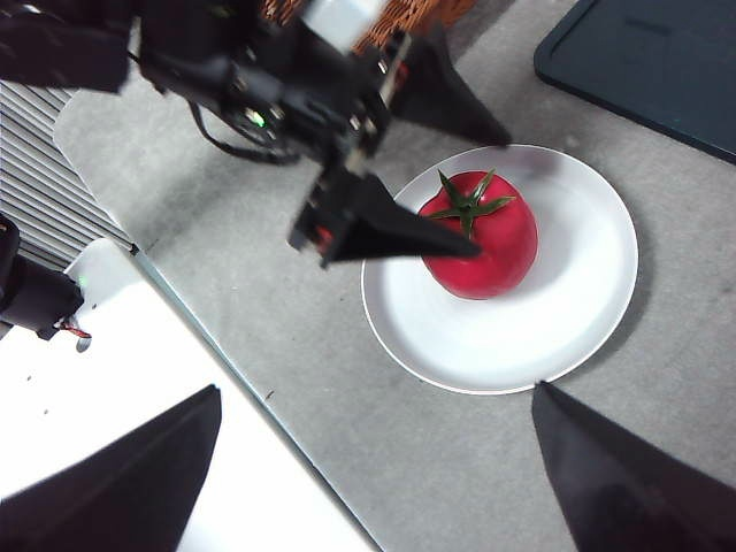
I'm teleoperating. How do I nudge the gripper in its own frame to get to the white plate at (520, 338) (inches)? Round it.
Go 4 inches right, 4 inches down and 8 inches forward.
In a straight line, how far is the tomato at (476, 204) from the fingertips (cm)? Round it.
It's 22 centimetres.
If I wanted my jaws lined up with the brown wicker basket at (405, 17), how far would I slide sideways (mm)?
22 millimetres right, approximately.
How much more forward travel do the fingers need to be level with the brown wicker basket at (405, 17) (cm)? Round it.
Roughly 36 centimetres.
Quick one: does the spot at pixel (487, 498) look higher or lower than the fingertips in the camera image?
In the camera image, the spot at pixel (487, 498) appears lower than the fingertips.
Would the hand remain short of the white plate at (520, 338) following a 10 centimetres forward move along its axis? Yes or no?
Yes
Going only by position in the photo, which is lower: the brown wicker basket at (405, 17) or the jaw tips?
In the photo, the jaw tips appear lower than the brown wicker basket at (405, 17).
